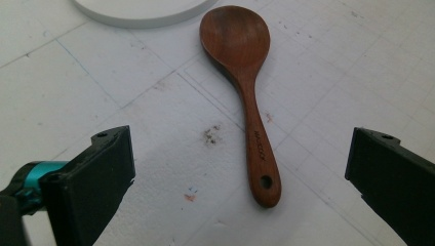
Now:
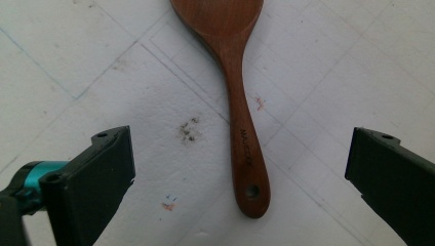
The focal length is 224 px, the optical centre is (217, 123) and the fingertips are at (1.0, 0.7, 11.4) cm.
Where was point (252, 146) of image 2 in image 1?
[265, 144]
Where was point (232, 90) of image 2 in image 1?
[247, 103]
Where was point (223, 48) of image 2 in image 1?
[240, 74]
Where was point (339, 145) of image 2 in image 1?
[338, 152]
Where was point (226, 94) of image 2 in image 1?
[242, 109]
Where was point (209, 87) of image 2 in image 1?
[228, 104]
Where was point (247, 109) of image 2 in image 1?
[259, 117]
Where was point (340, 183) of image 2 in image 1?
[342, 184]
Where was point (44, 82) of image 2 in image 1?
[100, 95]
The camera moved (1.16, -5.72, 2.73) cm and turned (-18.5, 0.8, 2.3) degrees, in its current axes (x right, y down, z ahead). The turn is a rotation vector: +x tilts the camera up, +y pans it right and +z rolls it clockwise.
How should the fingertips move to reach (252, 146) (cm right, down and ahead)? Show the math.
In image 1: (265, 144)
Lens distortion: small
With the camera's turn undone = (265, 144) rotated by (18.5, -0.8, -2.3) degrees = (262, 69)
Disparity in y = 69 - 146 = -77 px
Pixels from centre = 69 - 123 = -54 px
Depth = (focal length · move down - pixels from centre · move ahead) / disparity = (224 · (-5.72) - (-54) · 2.73) / (-77) = (-1281.28 - (-147.42)) / (-77) = -1133.86 / (-77) = 14.7 cm
Right of the camera = (x - centre x) · depth / focal length = (252 - 217) · 14.7 / 224 = 2.3 cm
Down from the camera = (y - centre y) · depth / focal length = (146 - 123) · 14.7 / 224 = 1.5 cm
Offset = (right, down, depth) - fingertips = (2.3, 1.5, 14.7) - (1.0, 0.7, 11.4) = (1.3, 0.8, 3.3) cm
If I closed now, would that point be between the fingertips? no
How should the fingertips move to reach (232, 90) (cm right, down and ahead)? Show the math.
In image 1: (247, 103)
Lens distortion: small
With the camera's turn undone = (247, 103) rotated by (18.5, -0.8, -2.3) degrees = (244, 24)
Disparity in y = 24 - 90 = -66 px
Pixels from centre = 24 - 123 = -99 px
Depth = (focal length · move down - pixels from centre · move ahead) / disparity = (224 · (-5.72) - (-99) · 2.73) / (-66) = (-1281.28 - (-270.27)) / (-66) = -1011.01 / (-66) = 15.3 cm
Right of the camera = (x - centre x) · depth / focal length = (232 - 217) · 15.3 / 224 = 1.0 cm
Down from the camera = (y - centre y) · depth / focal length = (90 - 123) · 15.3 / 224 = -2.3 cm
Offset = (right, down, depth) - fingertips = (1.0, -2.3, 15.3) - (1.0, 0.7, 11.4) = (0.0, -3.0, 3.9) cm
If I closed now, would that point be between the fingertips? no
